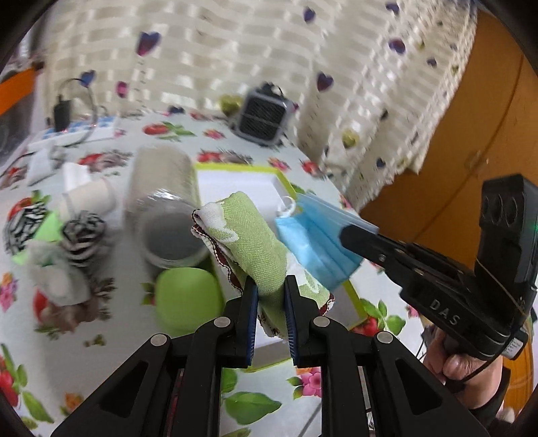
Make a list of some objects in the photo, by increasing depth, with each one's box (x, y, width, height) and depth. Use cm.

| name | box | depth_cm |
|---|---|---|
| green plastic lid | [155, 267, 69, 69] | 13.5 |
| clear plastic container | [125, 145, 73, 84] | 20.1 |
| white tray | [196, 164, 170, 204] | 36.0 |
| small black heater | [234, 82, 60, 65] | 42.7 |

